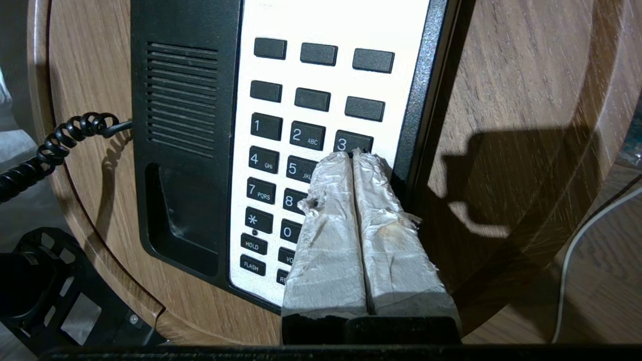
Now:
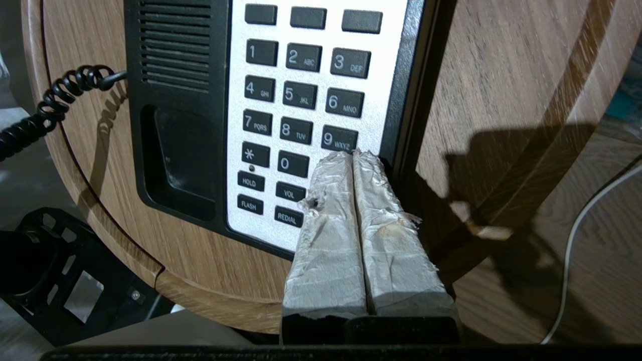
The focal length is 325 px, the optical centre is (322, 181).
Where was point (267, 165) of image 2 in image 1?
[269, 232]
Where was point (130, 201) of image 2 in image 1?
[132, 241]
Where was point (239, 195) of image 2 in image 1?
[242, 256]
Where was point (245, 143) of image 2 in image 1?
[248, 208]
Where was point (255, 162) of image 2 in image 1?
[258, 227]
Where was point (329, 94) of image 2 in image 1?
hidden
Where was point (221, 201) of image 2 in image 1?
[224, 258]
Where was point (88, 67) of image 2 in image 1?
[93, 115]
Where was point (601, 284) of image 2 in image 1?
[597, 305]
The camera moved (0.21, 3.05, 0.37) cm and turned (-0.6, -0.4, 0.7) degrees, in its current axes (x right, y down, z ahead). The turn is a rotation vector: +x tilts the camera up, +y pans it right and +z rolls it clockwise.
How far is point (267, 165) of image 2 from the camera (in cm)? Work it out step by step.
Same point in image 1: (269, 232)
Lens distortion: small
Without the rotation = (269, 232) rotated by (0.6, 0.4, -0.7) degrees = (272, 229)
Shift in y = 229 - 165 = 64 px
Pixels from centre = 229 - 181 = 48 px
Depth = (focal length * move down - pixels from centre * move ahead) / shift = (325 * 3.05 - 48 * 0.37) / 64 = (991.25 - 17.76) / 64 = 973.49 / 64 = 15.2 cm
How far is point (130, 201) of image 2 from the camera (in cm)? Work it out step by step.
Same point in image 1: (132, 241)
Lens distortion: small
Without the rotation = (132, 241) rotated by (0.6, 0.4, -0.7) degrees = (136, 240)
Shift in y = 240 - 201 = 39 px
Pixels from centre = 240 - 181 = 59 px
Depth = (focal length * move down - pixels from centre * move ahead) / shift = (325 * 3.05 - 59 * 0.37) / 39 = (991.25 - 21.83) / 39 = 969.42 / 39 = 24.9 cm
